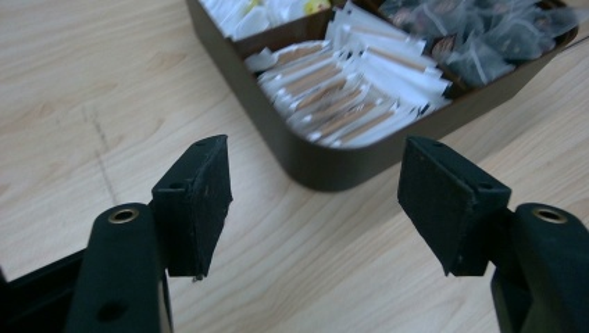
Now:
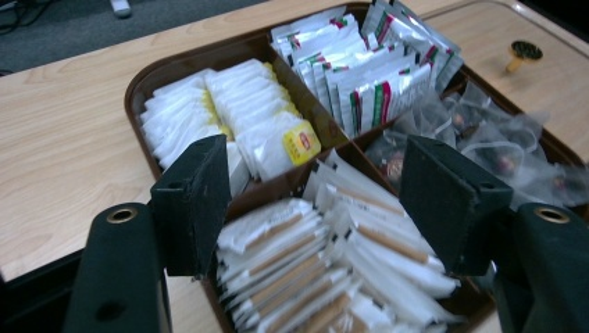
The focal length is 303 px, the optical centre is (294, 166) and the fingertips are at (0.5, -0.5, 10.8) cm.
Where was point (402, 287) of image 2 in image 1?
[403, 86]
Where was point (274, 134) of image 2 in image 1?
[296, 1]
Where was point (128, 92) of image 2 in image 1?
out of view
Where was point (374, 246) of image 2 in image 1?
[382, 59]
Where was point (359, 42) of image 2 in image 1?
out of view
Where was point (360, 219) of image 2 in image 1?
[370, 44]
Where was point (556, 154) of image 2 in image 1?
[544, 4]
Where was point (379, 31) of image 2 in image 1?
out of view
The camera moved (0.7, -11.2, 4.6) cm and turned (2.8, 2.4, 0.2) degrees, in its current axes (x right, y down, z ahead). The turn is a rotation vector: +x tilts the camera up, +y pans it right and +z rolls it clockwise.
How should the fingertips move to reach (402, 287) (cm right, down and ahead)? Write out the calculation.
Same point in image 1: (403, 86)
Lens distortion: small
Corrected for the turn = (403, 86) rotated by (-2.8, -2.4, -0.2) degrees = (387, 102)
Parallax in y = 102 - 287 = -185 px
Pixels from centre = 102 - 166 = -64 px
Depth = (focal length * move down - pixels from centre * move ahead) / parallax = (303 * (-11.2) - (-64) * 4.6) / (-185) = (-3393.6 - (-294.4)) / (-185) = -3099.2 / (-185) = 16.8 cm
Right of the camera = (x - centre x) * depth / focal length = (402 - 294) * 16.8 / 303 = 6.0 cm
Down from the camera = (y - centre y) * depth / focal length = (287 - 166) * 16.8 / 303 = 6.7 cm
Offset = (right, down, depth) - fingertips = (6.0, 6.7, 16.8) - (0.5, -0.5, 10.8) = (5.5, 7.2, 6.0) cm
Between the fingers? no
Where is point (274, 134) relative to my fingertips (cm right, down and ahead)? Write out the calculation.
Same point in image 1: (296, 1)
Lens distortion: small
Corrected for the turn = (296, 1) rotated by (-2.8, -2.4, -0.2) degrees = (283, 20)
Parallax in y = 20 - 134 = -114 px
Pixels from centre = 20 - 166 = -146 px
Depth = (focal length * move down - pixels from centre * move ahead) / parallax = (303 * (-11.2) - (-146) * 4.6) / (-114) = (-3393.6 - (-671.6)) / (-114) = -2722 / (-114) = 23.9 cm
Right of the camera = (x - centre x) * depth / focal length = (274 - 294) * 23.9 / 303 = -1.6 cm
Down from the camera = (y - centre y) * depth / focal length = (134 - 166) * 23.9 / 303 = -2.5 cm
Offset = (right, down, depth) - fingertips = (-1.6, -2.5, 23.9) - (0.5, -0.5, 10.8) = (-2.1, -2.0, 13.1) cm
Between the fingers? no
